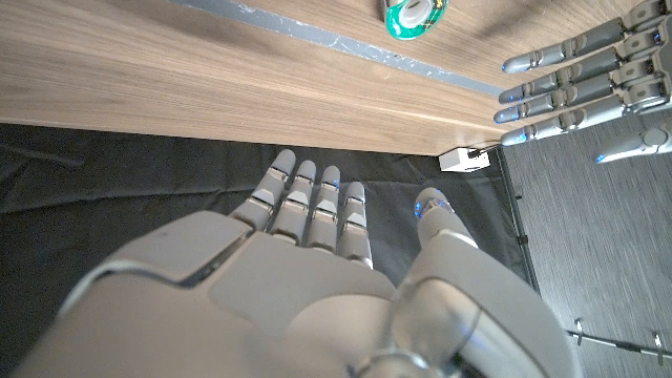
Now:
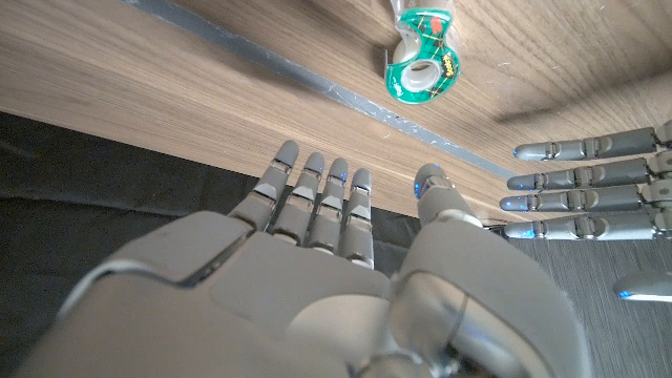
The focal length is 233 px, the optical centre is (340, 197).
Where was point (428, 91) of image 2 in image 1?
[423, 25]
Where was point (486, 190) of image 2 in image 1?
[480, 112]
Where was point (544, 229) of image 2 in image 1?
[534, 130]
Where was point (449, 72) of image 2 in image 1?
[439, 4]
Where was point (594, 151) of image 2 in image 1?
[572, 51]
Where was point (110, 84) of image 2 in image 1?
[144, 78]
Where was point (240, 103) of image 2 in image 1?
[257, 72]
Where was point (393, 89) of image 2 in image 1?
[392, 29]
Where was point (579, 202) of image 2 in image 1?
[561, 99]
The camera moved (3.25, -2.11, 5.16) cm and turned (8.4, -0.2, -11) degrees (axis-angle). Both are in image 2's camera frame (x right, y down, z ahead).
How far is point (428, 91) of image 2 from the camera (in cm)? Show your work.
Match in image 1: (423, 25)
Lens distortion: small, but non-square pixels can throw off triangulation
Depth ~ 19.3 cm
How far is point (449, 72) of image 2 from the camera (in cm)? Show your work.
Match in image 1: (439, 4)
Lens distortion: small, but non-square pixels can throw off triangulation
Depth ~ 17.6 cm
